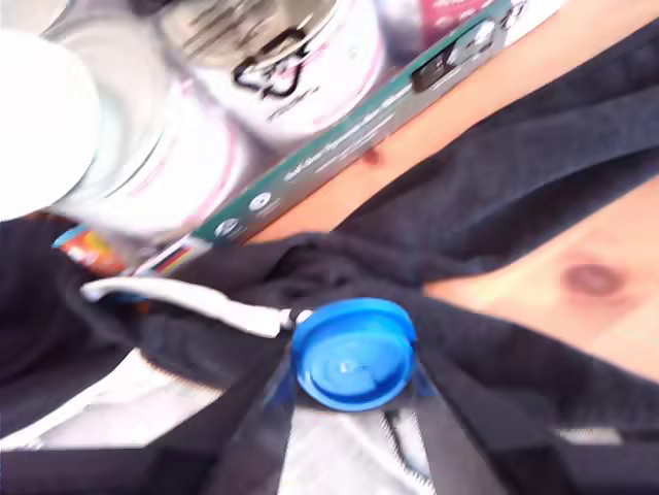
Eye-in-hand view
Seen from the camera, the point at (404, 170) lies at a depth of 28.8 centimetres.
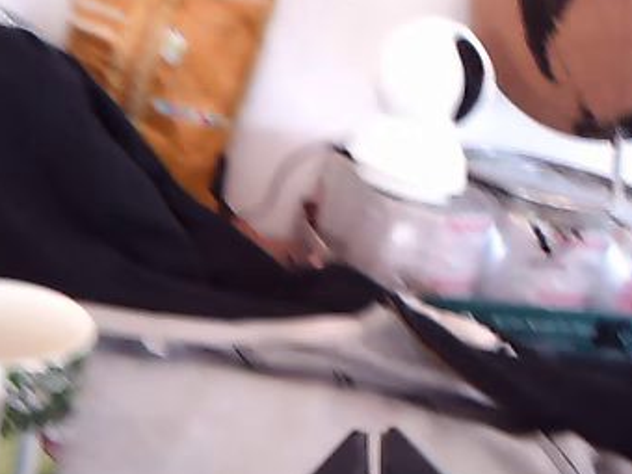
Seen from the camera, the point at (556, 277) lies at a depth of 60.9 centimetres.
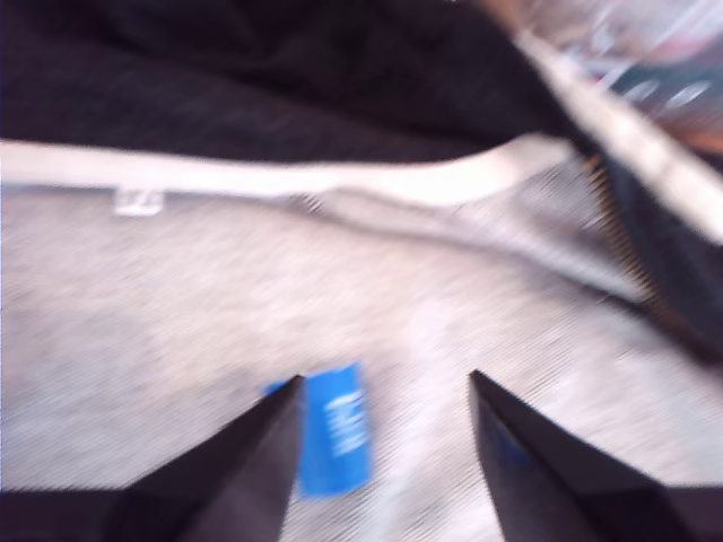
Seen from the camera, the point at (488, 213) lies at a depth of 17.8 centimetres.
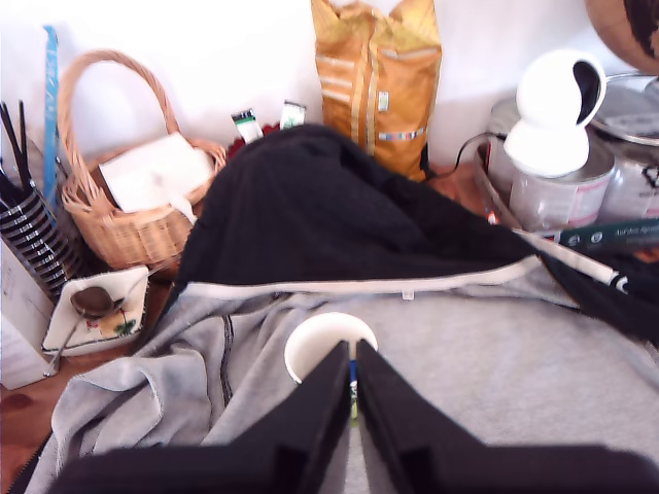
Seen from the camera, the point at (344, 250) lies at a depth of 51.2 centimetres.
